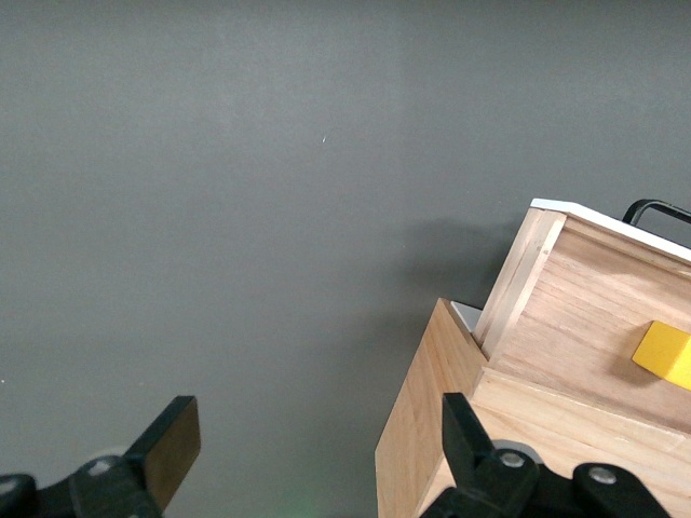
Q1. Given the gripper's current pointing direction, how far ahead of the fingertips is the yellow block? Tell me briefly.
A1. Something like 222 millimeters.

Q2. How much do the fingers need to go left or right to get in line with the yellow block? Tell me briefly.
A2. I'd say 305 millimeters right.

